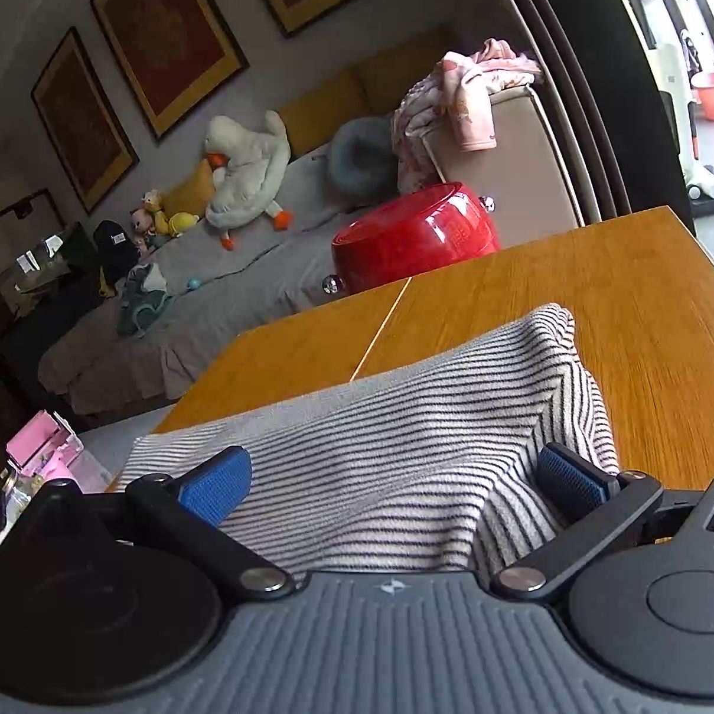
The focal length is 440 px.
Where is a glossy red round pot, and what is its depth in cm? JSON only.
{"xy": [417, 236], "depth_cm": 60.0}
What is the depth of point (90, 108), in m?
1.894
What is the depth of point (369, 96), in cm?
150.2
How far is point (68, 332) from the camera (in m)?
2.043
